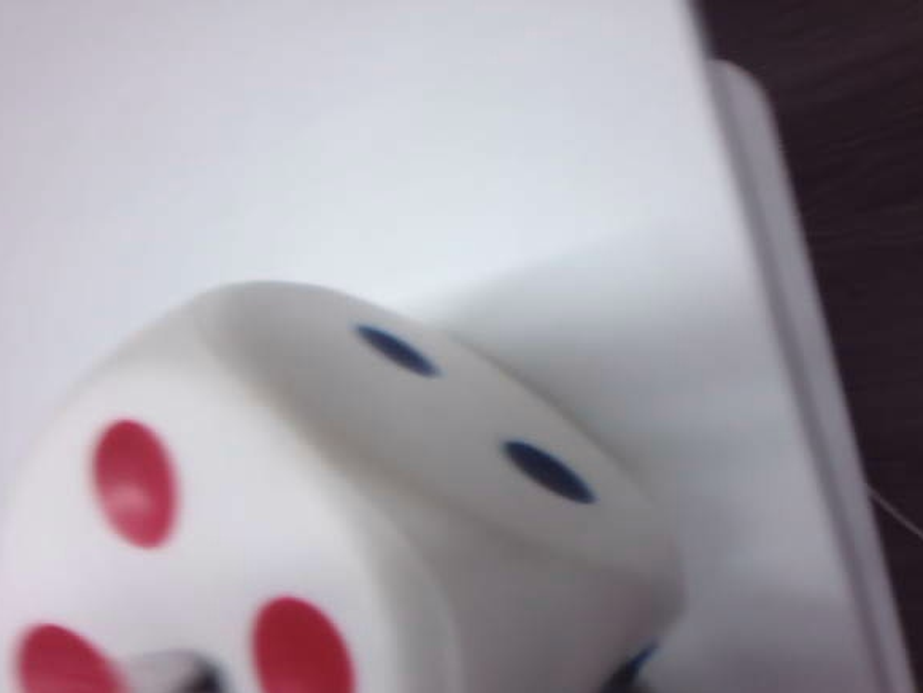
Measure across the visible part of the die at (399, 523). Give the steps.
Physical span ≈ 11.4 cm
Edge pixels: (6, 521), (663, 525)
Span in the image = √((663 − 6)² + (525 − 521)²) = 657 px
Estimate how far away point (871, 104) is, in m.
0.758
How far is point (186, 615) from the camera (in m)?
0.092
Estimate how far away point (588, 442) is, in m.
0.152
